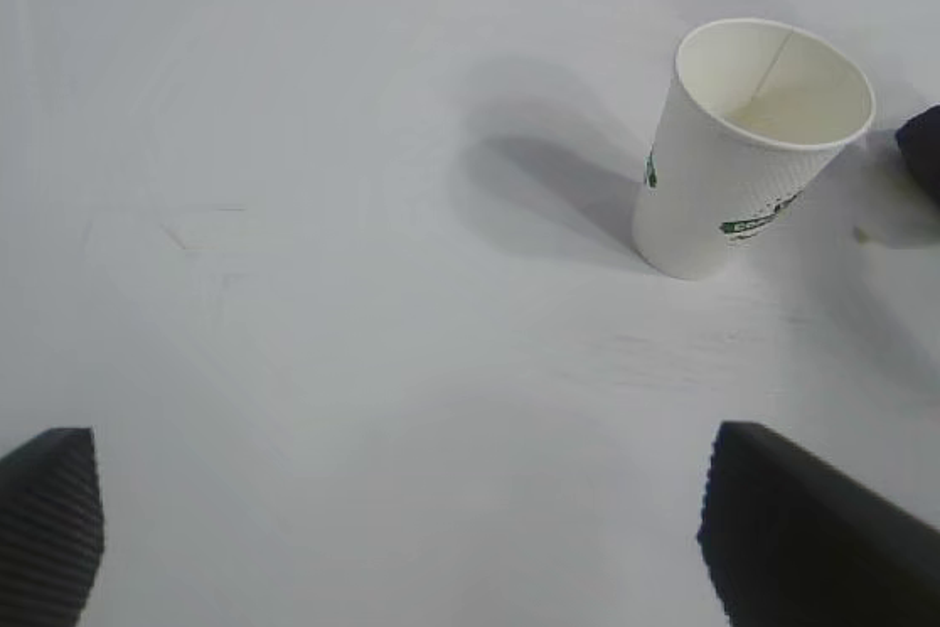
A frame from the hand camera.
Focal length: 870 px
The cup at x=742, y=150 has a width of 3 inches.
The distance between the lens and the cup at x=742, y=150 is 15 inches.
